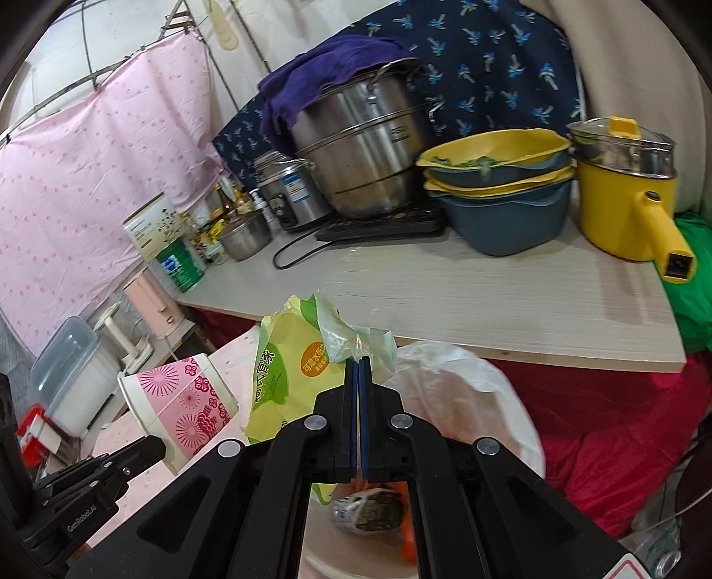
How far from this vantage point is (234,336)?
3.064 feet

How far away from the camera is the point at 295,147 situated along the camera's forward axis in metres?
0.502

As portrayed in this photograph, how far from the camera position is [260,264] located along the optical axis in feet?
2.393

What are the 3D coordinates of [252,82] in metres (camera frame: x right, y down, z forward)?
(-0.453, -0.935, 0.850)

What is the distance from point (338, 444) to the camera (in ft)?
0.246

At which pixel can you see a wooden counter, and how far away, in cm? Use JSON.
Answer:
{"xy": [489, 303], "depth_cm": 29.3}

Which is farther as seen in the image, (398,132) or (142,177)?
(142,177)

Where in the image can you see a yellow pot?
(623, 196)

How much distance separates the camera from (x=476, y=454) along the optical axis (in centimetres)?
6.2

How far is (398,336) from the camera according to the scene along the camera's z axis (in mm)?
313

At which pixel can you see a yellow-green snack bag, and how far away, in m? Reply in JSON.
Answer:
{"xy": [289, 369], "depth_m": 0.154}

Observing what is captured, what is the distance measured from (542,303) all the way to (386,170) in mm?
335

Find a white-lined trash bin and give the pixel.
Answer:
(467,392)

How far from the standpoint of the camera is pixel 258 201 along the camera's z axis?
112.8cm

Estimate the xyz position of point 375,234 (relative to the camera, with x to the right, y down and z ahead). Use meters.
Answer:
(0.033, -0.122, 0.508)

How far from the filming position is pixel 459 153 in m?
0.405

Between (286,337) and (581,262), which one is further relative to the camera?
(581,262)

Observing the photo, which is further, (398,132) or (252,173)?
(252,173)

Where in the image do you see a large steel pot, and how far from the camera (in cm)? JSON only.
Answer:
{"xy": [365, 156], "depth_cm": 43.2}

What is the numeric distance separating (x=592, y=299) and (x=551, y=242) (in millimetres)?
135

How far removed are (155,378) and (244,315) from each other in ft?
1.255

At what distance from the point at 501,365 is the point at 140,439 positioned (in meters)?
0.319
